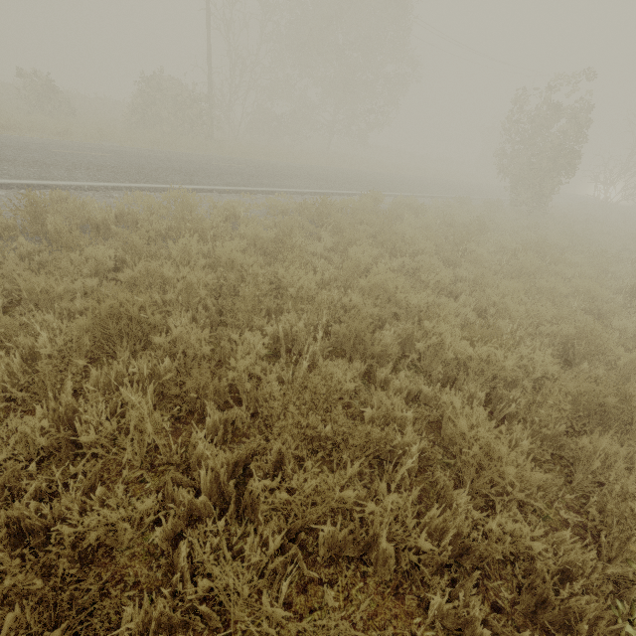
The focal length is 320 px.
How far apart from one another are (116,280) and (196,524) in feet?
12.5

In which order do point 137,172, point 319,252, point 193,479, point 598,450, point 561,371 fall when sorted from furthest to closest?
point 137,172 → point 319,252 → point 561,371 → point 598,450 → point 193,479

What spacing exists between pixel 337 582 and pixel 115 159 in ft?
40.1

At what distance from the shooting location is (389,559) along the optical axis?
75.9 inches

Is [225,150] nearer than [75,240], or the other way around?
[75,240]

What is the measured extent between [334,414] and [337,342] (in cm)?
156

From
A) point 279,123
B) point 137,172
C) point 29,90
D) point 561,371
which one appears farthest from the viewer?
point 279,123

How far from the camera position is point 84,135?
46.8ft

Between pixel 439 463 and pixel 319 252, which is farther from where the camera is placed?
pixel 319 252

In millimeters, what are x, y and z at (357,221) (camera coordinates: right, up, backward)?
(1020, 2518, -8266)

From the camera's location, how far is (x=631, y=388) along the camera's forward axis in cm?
314

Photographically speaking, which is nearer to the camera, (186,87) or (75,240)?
(75,240)

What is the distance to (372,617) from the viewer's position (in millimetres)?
1868

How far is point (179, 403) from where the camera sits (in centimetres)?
275

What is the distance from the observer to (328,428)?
2596 millimetres

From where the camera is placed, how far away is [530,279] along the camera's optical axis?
6.61 m

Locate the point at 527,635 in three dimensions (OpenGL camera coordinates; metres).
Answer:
(1.13, -1.72, -1.72)

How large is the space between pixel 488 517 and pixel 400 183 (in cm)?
1848

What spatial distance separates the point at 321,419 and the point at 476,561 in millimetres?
1407
